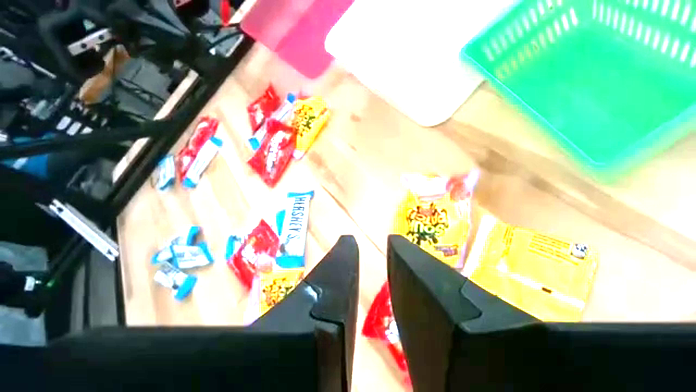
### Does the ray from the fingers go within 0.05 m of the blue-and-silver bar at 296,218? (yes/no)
no

